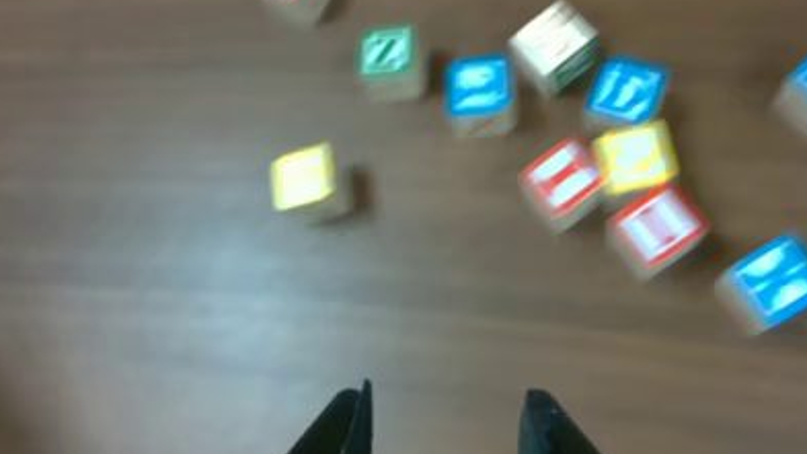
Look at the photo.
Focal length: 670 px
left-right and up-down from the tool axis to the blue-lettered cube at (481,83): 1.7 centimetres right, 2.8 centimetres down
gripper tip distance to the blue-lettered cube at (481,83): 26.6 centimetres
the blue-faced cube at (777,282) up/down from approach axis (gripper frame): 8.9 centimetres down
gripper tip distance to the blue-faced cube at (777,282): 23.9 centimetres
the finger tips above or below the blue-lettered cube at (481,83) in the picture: below
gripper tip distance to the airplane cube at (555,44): 27.6 centimetres
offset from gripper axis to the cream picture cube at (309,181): 7.3 centimetres left, 7.6 centimetres down
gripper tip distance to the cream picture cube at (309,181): 26.6 centimetres
